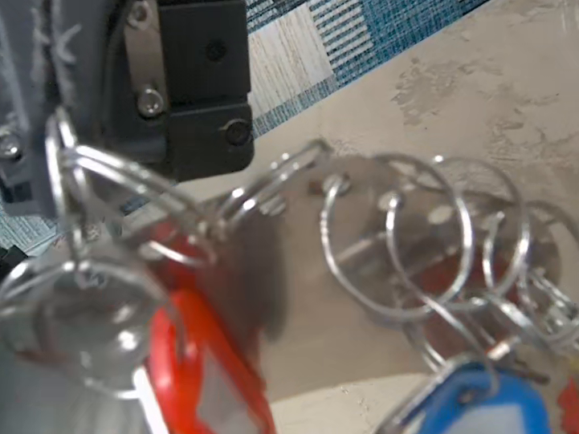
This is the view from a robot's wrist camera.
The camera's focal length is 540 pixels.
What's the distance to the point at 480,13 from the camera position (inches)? It's about 27.7 in away.
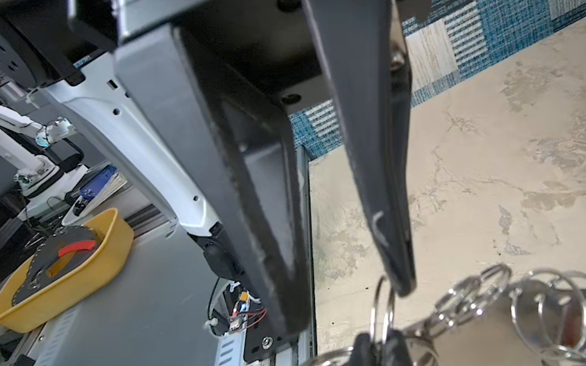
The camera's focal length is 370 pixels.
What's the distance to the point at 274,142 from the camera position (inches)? It's about 5.3 in away.
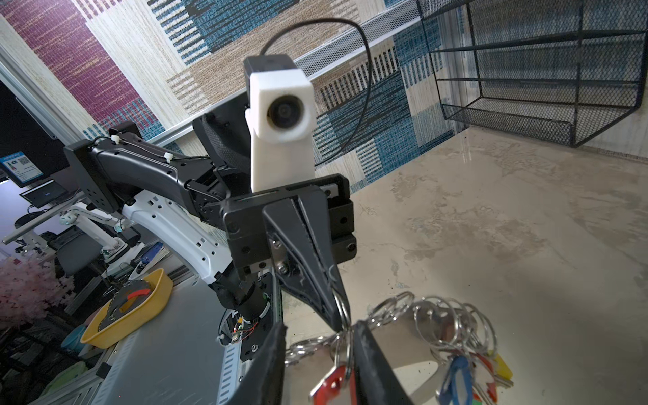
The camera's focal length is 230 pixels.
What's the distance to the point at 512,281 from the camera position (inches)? It's about 13.6 in away.
